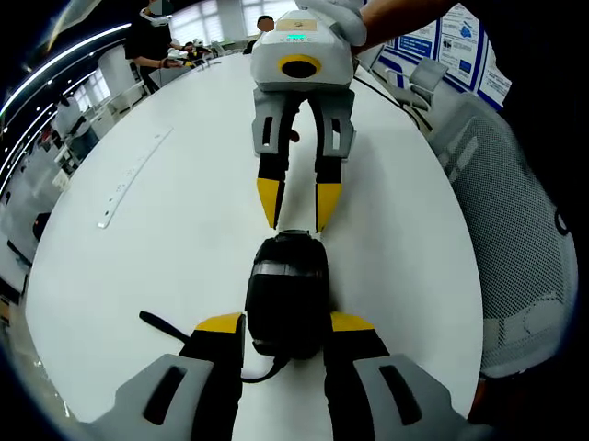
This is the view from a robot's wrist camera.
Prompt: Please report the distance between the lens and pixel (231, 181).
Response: About 26.6 centimetres.

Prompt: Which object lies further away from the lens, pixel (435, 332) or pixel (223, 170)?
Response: Pixel (223, 170).

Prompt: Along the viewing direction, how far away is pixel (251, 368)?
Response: About 13.9 centimetres.

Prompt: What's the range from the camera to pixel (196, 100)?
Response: About 50.0 centimetres.

